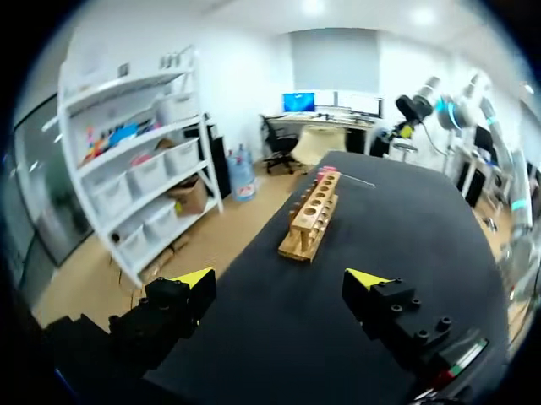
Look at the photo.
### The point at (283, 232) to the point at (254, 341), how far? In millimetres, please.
Around 245 millimetres, point to point.

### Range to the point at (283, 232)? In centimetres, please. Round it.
Roughly 40 centimetres from the viewpoint.

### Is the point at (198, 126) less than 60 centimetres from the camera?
No.

